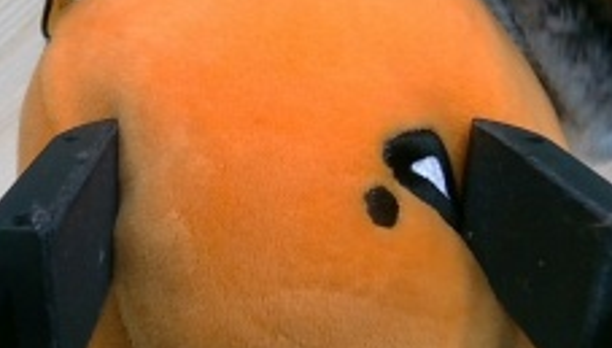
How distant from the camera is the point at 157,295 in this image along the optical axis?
3.10 inches

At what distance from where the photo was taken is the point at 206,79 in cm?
8.3

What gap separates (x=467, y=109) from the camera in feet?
0.312

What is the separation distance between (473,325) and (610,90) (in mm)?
69

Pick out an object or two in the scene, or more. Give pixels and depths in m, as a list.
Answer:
- orange plush toy (279,190): 0.080 m

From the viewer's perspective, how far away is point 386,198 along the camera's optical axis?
0.083m

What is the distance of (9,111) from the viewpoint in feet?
0.680

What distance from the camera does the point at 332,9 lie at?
9.0 centimetres

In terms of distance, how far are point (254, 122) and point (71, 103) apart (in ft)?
0.098

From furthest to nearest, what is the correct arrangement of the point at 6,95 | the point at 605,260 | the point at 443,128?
the point at 6,95 > the point at 443,128 > the point at 605,260

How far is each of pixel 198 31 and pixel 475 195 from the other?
0.157 feet

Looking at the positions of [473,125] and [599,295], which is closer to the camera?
[599,295]

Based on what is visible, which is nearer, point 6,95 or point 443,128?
point 443,128

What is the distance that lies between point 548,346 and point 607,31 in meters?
0.077

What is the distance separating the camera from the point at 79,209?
0.226 feet

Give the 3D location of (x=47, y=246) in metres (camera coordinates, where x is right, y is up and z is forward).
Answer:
(-0.028, -0.008, 0.061)

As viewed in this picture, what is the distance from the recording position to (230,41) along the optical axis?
3.34 inches

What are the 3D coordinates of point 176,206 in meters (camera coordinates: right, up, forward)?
(-0.018, -0.004, 0.079)
